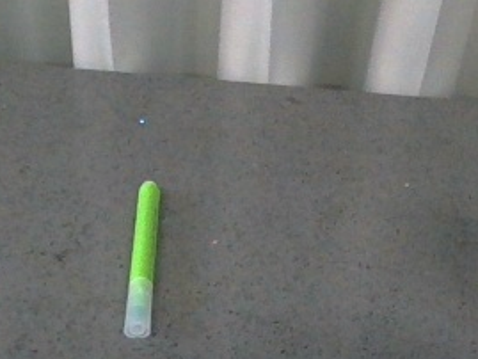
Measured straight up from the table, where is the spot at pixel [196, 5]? 6.4 centimeters
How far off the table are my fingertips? 27.4 centimeters
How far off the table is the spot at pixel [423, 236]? 0.0 centimeters
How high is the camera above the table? 34.4 centimeters
